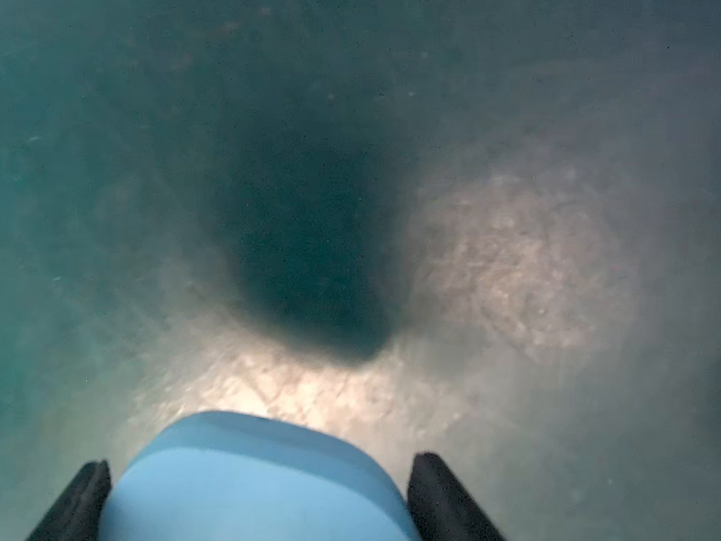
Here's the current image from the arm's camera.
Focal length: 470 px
Camera distance of pixel (x=477, y=138)? Give it in millimetres.
About 121 mm

What is the depth value of pixel (x=645, y=486)? Give it in millimetres.
About 151 mm

I'm checking: pixel (x=166, y=299) further than 300 mm from the camera? True or false?
False

Estimate how far from the lens pixel (x=30, y=456) is. Give it in millimetres.
About 151 mm

